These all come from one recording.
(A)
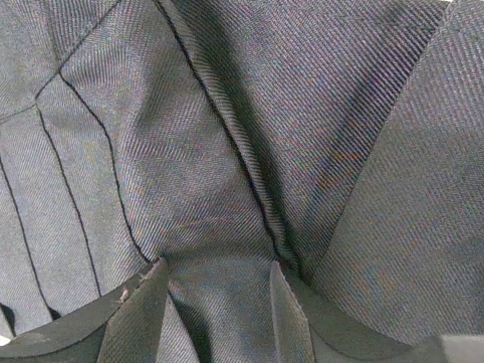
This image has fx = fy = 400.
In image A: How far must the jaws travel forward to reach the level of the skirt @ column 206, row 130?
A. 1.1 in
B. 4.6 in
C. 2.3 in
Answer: A
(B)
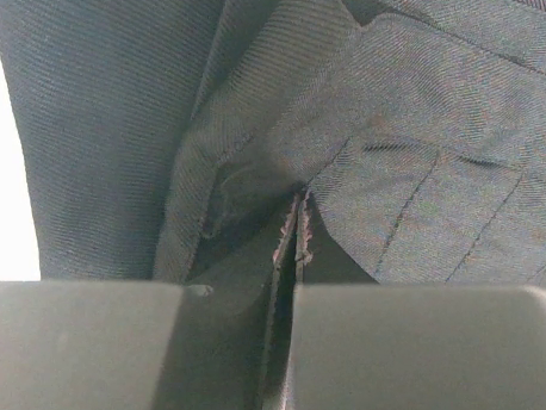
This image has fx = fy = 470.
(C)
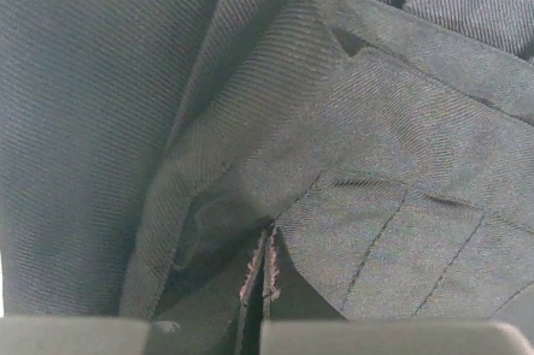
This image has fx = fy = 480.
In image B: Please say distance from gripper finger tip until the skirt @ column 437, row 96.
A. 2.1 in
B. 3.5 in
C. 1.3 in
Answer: A
